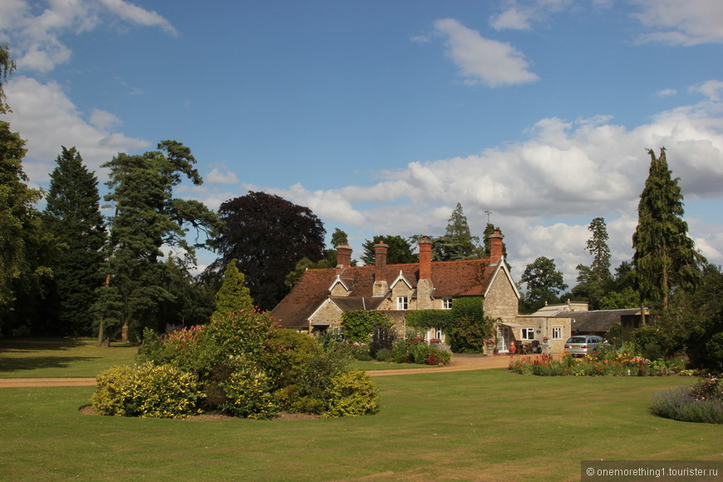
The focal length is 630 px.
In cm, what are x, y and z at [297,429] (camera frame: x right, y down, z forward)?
(-125, 364, 1211)

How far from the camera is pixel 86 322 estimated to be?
62719 mm

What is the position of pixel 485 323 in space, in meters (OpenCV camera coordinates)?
(8.59, 5.71, 43.22)

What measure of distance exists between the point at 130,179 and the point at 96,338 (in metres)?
23.2

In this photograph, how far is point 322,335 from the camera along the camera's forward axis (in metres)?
37.6

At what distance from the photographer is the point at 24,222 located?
106 feet

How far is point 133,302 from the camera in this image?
159 feet

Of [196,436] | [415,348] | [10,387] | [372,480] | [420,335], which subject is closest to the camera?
[372,480]

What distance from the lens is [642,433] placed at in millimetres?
11734

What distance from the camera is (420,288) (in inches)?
1811

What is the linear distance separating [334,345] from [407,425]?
14.3 ft

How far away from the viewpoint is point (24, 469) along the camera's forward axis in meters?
7.85

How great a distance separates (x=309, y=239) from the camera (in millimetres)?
64875

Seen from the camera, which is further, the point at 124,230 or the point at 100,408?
the point at 124,230

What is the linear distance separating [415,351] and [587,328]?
106 ft

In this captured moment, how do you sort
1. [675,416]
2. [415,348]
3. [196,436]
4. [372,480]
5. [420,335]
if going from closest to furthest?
[372,480] < [196,436] < [675,416] < [415,348] < [420,335]

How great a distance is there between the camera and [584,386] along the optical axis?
21.2m

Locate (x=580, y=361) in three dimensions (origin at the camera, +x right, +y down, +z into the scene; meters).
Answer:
(9.51, 5.21, 27.16)

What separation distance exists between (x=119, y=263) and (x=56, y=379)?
26.1m

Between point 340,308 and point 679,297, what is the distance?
22141 millimetres

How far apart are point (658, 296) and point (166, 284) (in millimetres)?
37138

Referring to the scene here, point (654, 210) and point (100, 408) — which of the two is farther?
point (654, 210)

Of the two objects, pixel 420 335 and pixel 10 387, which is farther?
pixel 420 335
